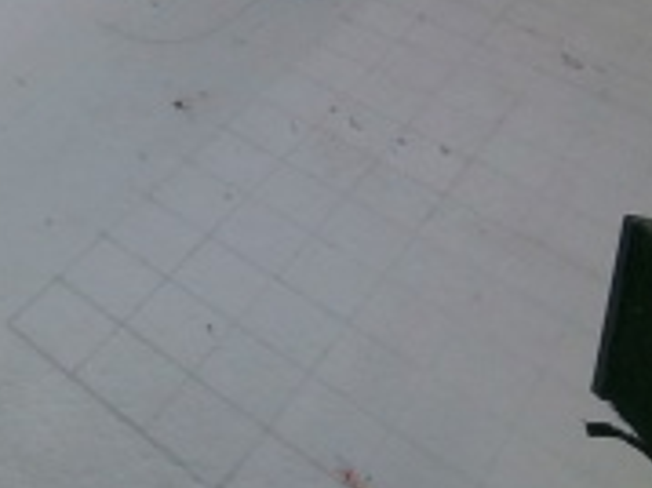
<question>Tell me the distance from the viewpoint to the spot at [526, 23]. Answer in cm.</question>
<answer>32.7 centimeters</answer>
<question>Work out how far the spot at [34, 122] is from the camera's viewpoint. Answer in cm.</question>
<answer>25.0 centimeters</answer>
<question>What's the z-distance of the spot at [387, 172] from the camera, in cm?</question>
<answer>26.1 centimeters</answer>
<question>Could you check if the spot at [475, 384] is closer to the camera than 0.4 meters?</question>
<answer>yep</answer>
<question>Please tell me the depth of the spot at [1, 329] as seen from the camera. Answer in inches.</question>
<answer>7.8 inches</answer>
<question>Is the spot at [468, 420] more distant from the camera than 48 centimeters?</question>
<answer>nope</answer>
